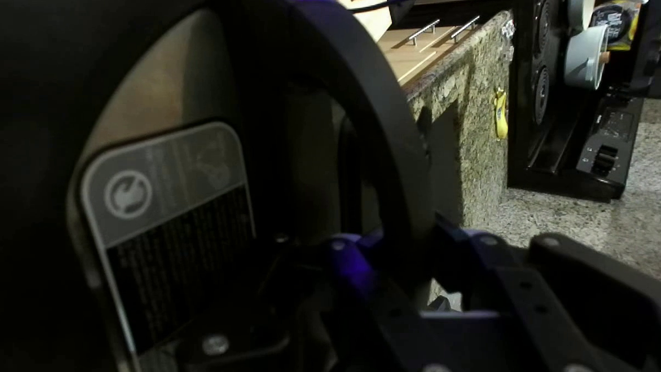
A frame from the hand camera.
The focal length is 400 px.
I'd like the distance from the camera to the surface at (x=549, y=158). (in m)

~1.35m.

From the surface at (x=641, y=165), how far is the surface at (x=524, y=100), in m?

~0.50m.

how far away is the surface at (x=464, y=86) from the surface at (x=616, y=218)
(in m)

~0.69m.

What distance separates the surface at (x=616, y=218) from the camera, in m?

~1.19m.

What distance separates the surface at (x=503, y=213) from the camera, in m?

~1.33m.

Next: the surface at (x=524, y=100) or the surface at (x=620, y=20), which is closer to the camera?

The surface at (x=524, y=100).

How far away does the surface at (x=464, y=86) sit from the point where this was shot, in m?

~0.94m.

